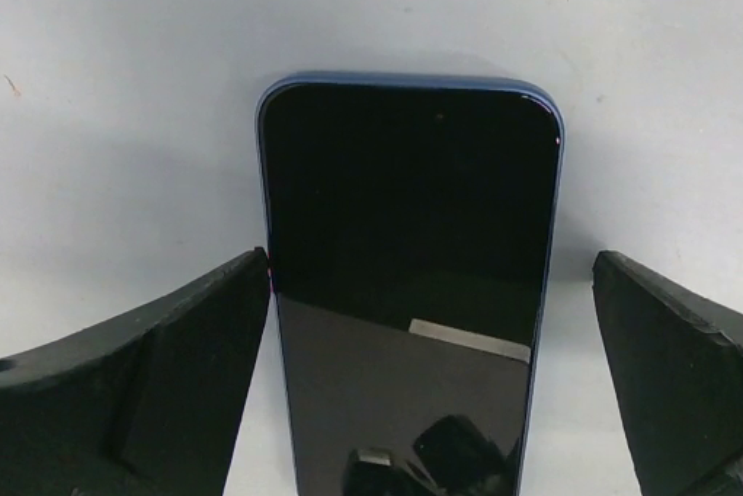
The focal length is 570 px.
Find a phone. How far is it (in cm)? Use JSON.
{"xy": [409, 288], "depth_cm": 15.3}
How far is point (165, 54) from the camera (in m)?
0.14
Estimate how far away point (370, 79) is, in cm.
13.7
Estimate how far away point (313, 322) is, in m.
0.16
